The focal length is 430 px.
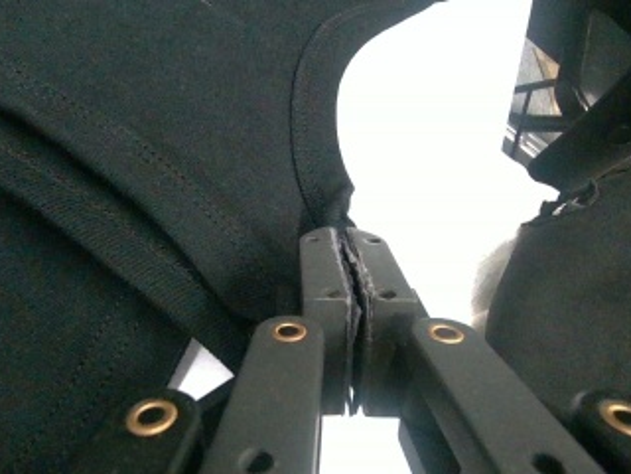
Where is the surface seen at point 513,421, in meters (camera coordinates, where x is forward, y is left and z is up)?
(0.053, -0.024, -0.023)

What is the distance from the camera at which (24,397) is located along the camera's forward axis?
0.09 m

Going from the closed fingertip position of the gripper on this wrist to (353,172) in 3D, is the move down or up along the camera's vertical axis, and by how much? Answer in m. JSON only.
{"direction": "up", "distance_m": 0.031}

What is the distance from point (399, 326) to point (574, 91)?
0.93 meters

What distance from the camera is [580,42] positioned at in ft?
2.99

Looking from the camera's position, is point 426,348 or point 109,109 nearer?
point 426,348

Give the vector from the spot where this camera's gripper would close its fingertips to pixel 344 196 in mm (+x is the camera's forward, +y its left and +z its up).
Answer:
(17, -3, 20)

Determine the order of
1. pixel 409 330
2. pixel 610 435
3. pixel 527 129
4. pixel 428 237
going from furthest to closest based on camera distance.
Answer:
pixel 527 129, pixel 428 237, pixel 409 330, pixel 610 435

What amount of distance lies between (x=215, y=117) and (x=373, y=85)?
0.08 metres

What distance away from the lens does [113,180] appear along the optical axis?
106 millimetres

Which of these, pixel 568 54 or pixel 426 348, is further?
pixel 568 54

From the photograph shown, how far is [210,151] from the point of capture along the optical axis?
0.12 meters

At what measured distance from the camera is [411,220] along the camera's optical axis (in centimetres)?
16.3

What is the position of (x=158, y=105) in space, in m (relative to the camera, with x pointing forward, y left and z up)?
(0.123, 0.046, 0.038)

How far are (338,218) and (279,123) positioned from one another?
0.04m

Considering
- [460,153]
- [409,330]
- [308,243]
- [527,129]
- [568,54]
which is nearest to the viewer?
[409,330]

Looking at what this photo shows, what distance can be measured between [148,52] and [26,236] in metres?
0.07

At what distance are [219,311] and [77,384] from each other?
0.04 metres

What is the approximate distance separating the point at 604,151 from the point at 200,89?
0.45m

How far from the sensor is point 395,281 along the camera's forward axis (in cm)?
8.7

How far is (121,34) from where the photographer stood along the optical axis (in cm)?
12.6

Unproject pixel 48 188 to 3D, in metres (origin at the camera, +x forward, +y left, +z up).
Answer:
(0.102, 0.065, 0.012)

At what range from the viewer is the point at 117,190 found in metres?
0.11

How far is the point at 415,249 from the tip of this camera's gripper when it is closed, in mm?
55

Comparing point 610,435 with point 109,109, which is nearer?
point 610,435

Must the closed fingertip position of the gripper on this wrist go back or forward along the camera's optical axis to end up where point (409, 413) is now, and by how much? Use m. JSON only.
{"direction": "back", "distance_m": 0.039}

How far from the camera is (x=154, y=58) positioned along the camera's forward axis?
129mm
